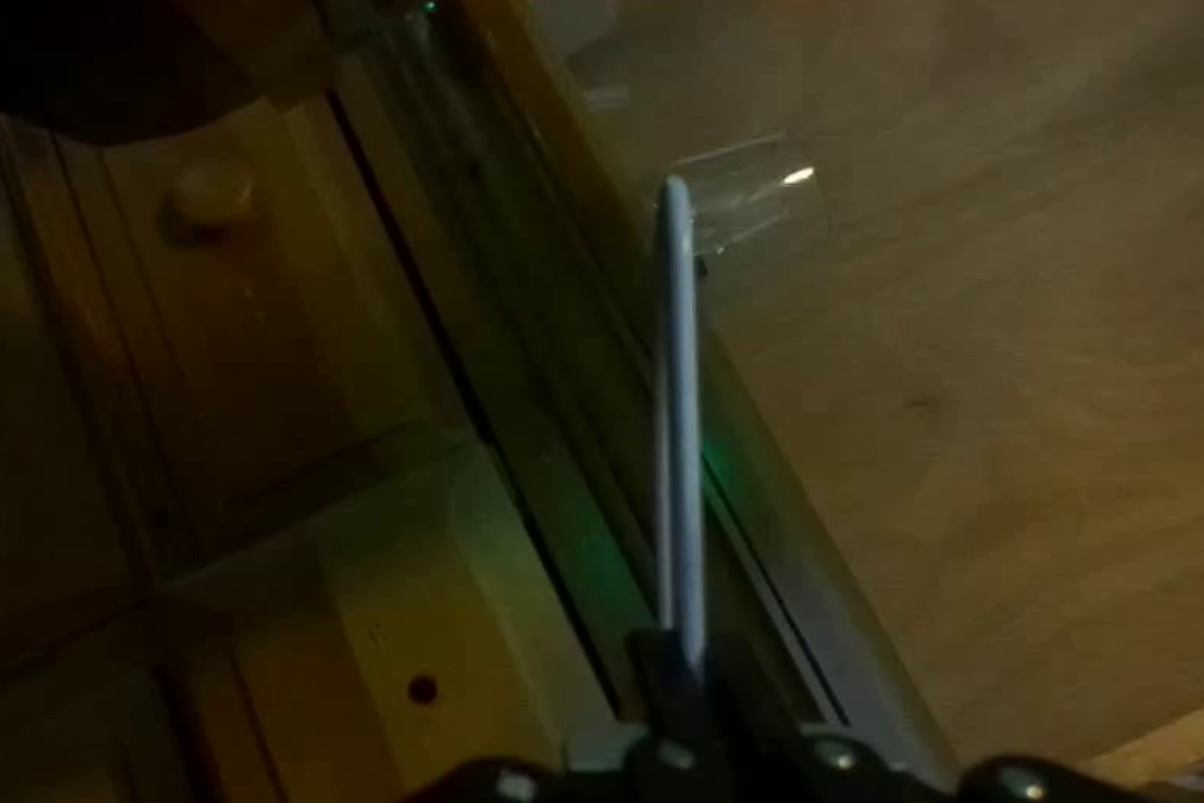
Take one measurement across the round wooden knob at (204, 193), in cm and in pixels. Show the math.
True span: about 4.5 cm
Edge pixels: (171, 193), (254, 193)
Apparent span = 254 - 171 = 83 px
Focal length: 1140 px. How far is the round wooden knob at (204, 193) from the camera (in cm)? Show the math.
Distance = focal length * true span / apparent span = 1140 * 4.5 / 83 = 61.8 cm
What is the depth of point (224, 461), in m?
0.585
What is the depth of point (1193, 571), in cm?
82.9
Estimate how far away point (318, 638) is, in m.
0.459
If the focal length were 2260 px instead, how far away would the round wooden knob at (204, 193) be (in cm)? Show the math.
Distance = focal length * true span / apparent span = 2260 * 4.5 / 83 = 122.5 cm
